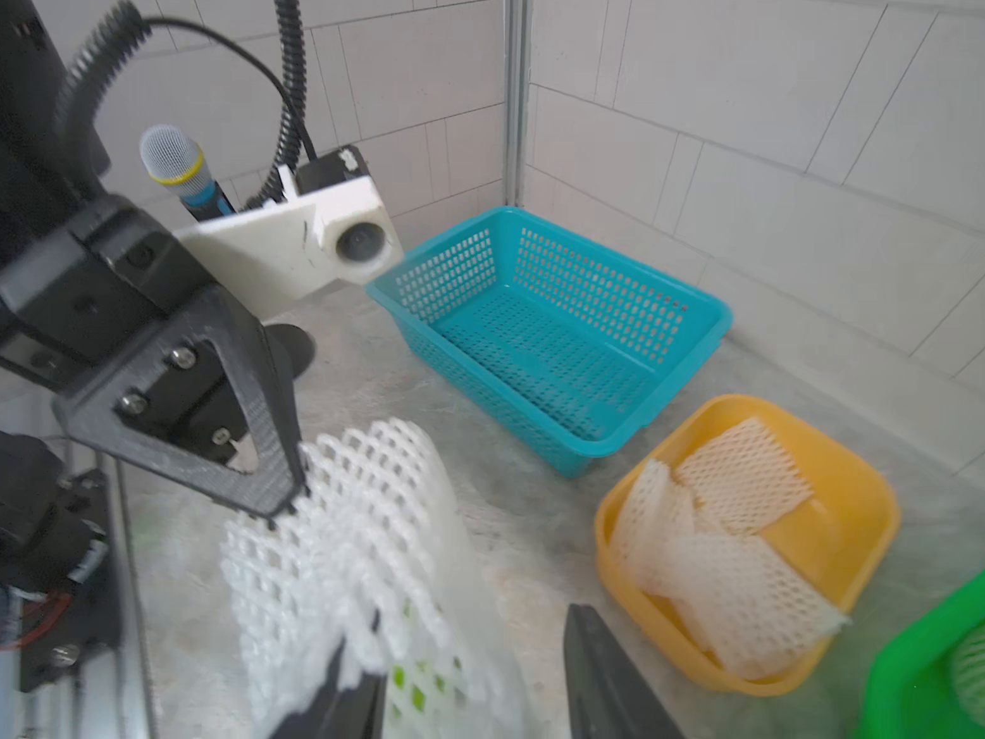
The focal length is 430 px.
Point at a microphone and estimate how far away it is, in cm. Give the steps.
Pixel: (174, 162)
Opposite edges: (164, 185), (205, 163)
Apparent size = √((205 - 164)² + (185 - 163)²) = 47 px
Physical size ≈ 4.3 cm
Depth = focal length · physical size / apparent size = 430 · 4.3 / 47 = 39.3 cm
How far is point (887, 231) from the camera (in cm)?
42.2
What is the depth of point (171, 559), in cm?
41.8
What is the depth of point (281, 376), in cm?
16.7
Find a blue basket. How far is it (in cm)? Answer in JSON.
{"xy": [571, 339], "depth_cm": 58.8}
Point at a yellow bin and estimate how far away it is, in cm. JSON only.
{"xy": [832, 537], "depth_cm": 39.4}
